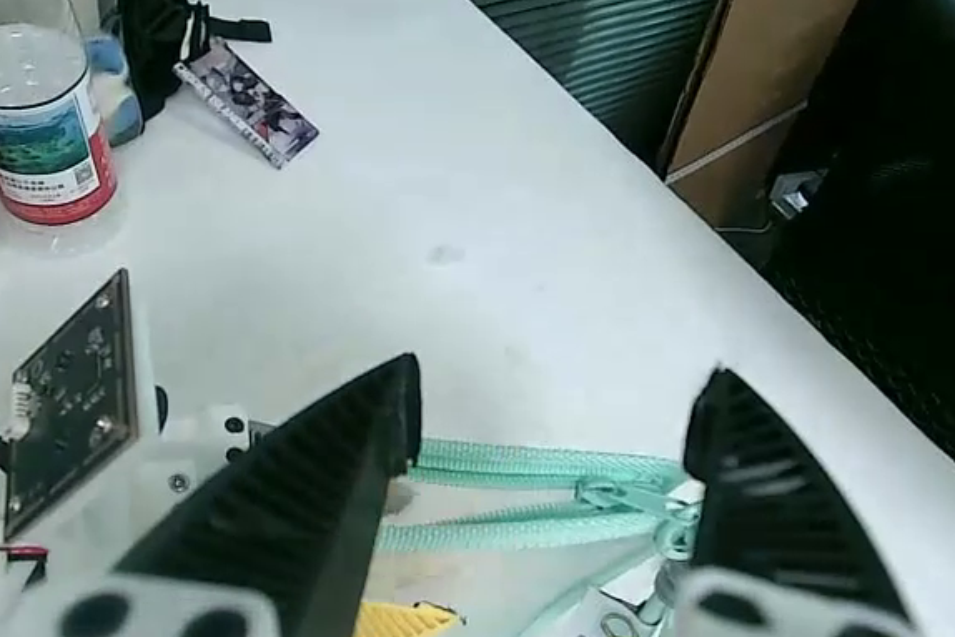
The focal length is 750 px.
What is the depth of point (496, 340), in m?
0.495
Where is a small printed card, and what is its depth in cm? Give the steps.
Position in the image: (223, 80)
Edges: (199, 58), (300, 151)
Size in the image = √((300 − 199)² + (151 − 58)²) = 137 px
Physical size ≈ 9.6 cm
Depth = focal length × physical size / size in the image = 750 × 9.6 / 137 = 52.6 cm
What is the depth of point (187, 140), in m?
0.549
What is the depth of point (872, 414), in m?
0.519
